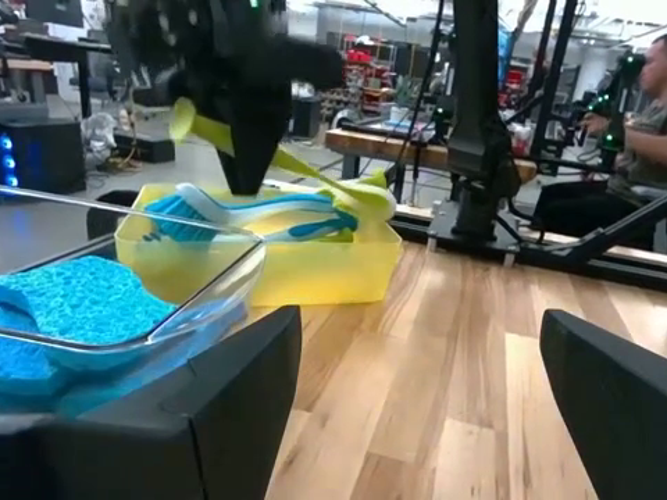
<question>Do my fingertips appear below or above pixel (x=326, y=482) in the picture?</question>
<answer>above</answer>
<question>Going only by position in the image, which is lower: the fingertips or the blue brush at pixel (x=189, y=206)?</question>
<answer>the fingertips</answer>
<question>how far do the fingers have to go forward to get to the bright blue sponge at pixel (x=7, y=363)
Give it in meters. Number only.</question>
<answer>0.107</answer>
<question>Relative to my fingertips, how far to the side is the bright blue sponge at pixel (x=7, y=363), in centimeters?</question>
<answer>left 21.5</answer>
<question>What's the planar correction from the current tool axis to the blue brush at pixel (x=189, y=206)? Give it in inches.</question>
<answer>left 7.3 / down 1.5</answer>
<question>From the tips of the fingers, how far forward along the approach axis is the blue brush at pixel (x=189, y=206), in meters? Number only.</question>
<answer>0.283</answer>
